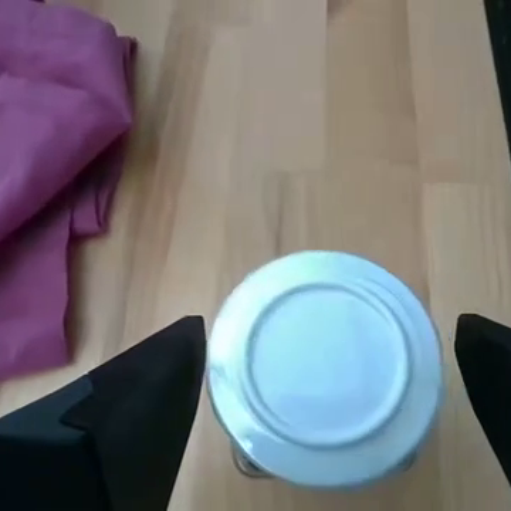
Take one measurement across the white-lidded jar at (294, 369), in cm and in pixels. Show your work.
Physical size ≈ 4.5 cm
Endpoints: (207, 369), (440, 369)
Apparent size = 440 - 207 = 233 px
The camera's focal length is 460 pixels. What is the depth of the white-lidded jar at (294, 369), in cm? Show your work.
Distance from the camera = focal length * physical size / apparent size = 460 * 4.5 / 233 = 8.9 cm
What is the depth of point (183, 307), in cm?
20.2
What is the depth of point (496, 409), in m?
0.089
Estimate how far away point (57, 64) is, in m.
0.220
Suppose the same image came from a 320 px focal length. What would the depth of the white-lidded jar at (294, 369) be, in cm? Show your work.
Distance from the camera = focal length * physical size / apparent size = 320 * 4.5 / 233 = 6.2 cm
